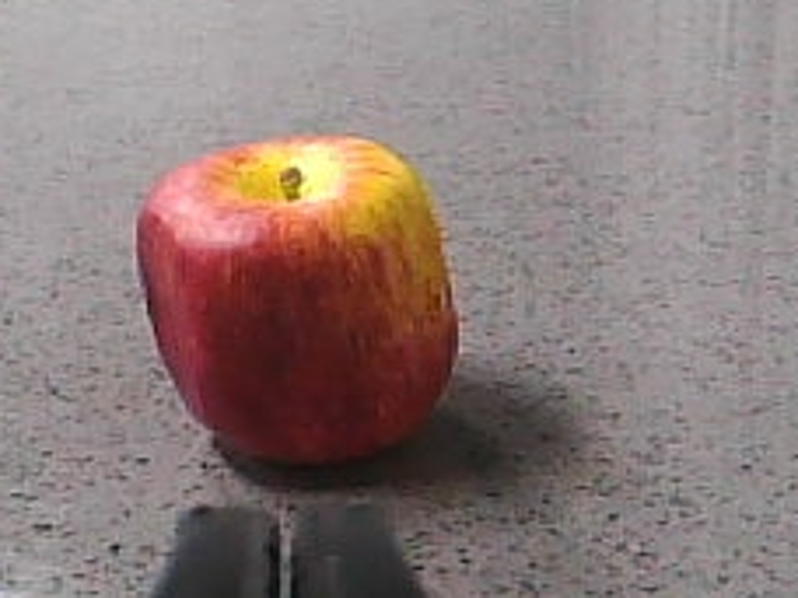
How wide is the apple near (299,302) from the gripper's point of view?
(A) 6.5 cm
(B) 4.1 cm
A
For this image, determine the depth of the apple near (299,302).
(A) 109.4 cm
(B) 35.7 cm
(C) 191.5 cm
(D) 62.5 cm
B
